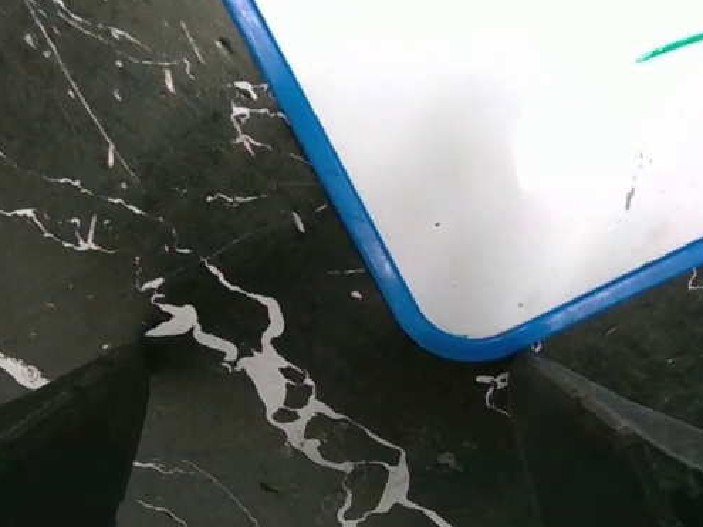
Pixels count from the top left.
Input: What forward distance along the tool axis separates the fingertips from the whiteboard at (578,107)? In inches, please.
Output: about 1.2 inches
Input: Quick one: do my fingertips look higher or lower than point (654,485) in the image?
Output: higher
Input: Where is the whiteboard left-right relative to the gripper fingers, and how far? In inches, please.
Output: right 2.1 inches
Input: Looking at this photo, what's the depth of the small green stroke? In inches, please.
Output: about 4.9 inches
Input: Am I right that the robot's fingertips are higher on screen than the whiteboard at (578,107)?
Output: no
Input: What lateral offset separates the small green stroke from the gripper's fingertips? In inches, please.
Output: right 2.9 inches
